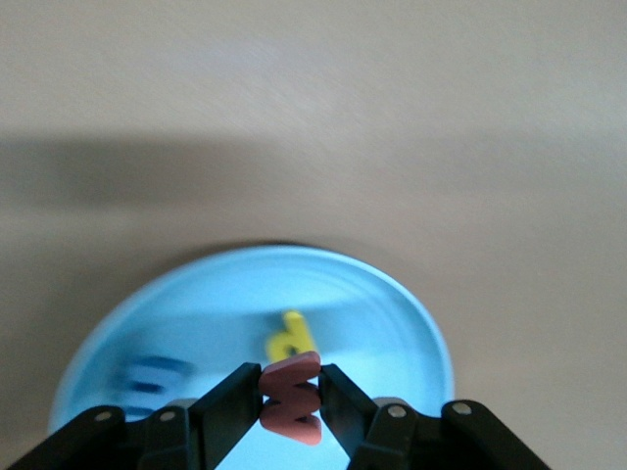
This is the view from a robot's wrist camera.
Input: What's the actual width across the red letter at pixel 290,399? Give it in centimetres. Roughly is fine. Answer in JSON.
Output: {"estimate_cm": 2}
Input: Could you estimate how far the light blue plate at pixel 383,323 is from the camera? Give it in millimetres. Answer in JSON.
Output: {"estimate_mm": 211}
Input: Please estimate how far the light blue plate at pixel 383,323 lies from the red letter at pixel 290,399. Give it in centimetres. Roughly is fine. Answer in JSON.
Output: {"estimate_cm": 8}
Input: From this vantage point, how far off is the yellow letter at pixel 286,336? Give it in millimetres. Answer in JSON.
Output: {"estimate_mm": 196}
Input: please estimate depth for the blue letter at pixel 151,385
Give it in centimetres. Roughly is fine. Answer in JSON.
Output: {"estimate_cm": 19}
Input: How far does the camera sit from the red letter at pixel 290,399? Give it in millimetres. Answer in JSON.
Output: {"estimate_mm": 142}
